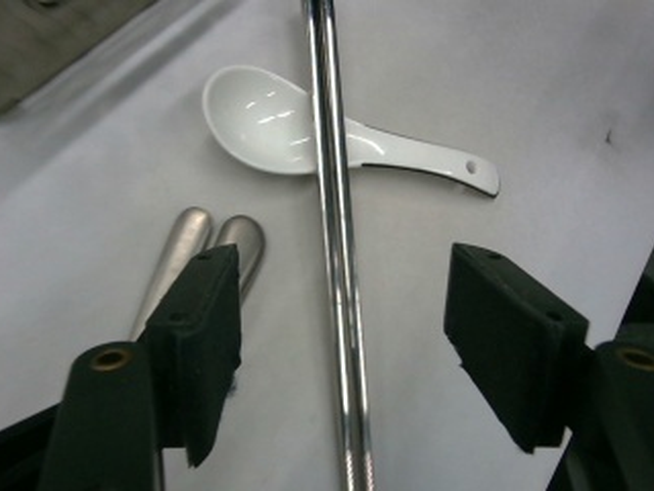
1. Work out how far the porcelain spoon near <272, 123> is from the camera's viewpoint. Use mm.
185 millimetres
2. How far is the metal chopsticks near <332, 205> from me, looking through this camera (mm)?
181 millimetres
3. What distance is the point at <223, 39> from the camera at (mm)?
197 millimetres
